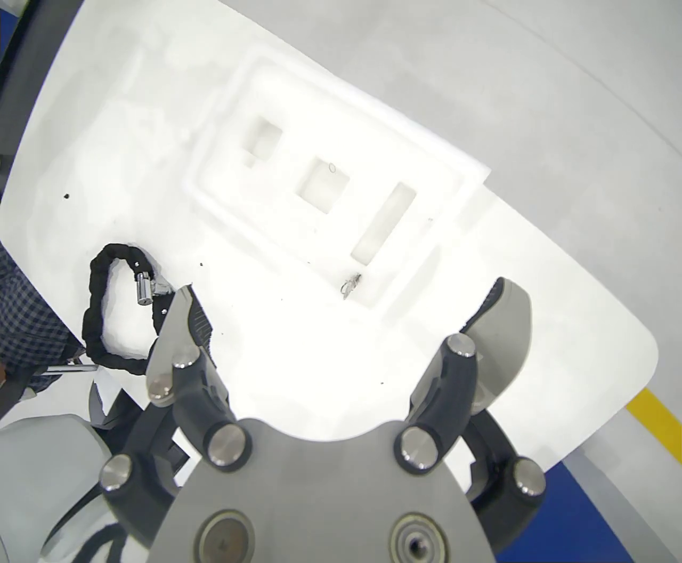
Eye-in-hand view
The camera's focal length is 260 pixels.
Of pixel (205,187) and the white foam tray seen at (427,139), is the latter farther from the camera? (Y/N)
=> N
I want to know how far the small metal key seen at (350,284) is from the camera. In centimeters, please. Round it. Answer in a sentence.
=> The small metal key seen at (350,284) lies at roughly 29 centimeters from the camera.
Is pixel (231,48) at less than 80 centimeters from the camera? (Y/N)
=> Y
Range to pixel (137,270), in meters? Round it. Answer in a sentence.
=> In this image, the depth of pixel (137,270) is roughly 0.36 meters.
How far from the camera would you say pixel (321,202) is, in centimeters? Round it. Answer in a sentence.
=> In this image, the depth of pixel (321,202) is roughly 29 centimeters.
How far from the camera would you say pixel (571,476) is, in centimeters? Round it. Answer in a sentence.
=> From the viewpoint of this photo, pixel (571,476) is 32 centimeters away.
